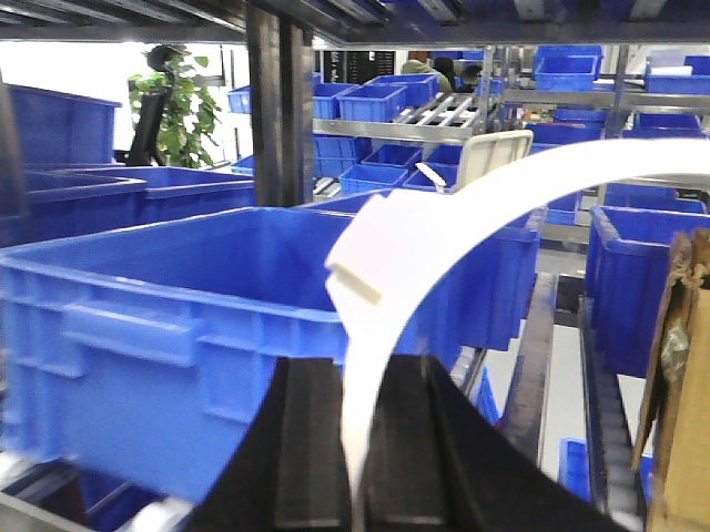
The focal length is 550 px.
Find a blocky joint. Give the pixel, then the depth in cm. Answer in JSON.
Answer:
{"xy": [357, 278], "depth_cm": 11.2}

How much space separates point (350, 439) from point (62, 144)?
1.173 meters

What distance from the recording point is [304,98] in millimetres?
967

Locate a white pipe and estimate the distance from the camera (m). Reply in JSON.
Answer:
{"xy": [533, 178], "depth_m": 0.102}

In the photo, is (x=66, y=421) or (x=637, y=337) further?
(x=637, y=337)

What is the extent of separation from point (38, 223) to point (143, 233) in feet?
0.617

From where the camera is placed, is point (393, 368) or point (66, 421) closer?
point (393, 368)

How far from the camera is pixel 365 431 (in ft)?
0.312

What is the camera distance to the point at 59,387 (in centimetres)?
41.7

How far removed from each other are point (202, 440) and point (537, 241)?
1.553 ft

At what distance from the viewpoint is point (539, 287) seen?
976 millimetres

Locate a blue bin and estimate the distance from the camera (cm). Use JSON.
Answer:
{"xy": [168, 321], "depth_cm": 34.6}

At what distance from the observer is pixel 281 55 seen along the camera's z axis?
93.6cm

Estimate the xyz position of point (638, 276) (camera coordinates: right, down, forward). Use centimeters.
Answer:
(33.1, 3.2, 65.7)

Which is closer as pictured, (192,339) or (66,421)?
(192,339)

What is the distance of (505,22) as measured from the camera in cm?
96.9

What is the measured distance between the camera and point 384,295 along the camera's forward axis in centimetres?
10.6

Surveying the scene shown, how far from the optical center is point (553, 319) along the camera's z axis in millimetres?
818

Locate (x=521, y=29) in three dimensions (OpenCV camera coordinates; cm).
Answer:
(28.5, -38.1, 96.5)
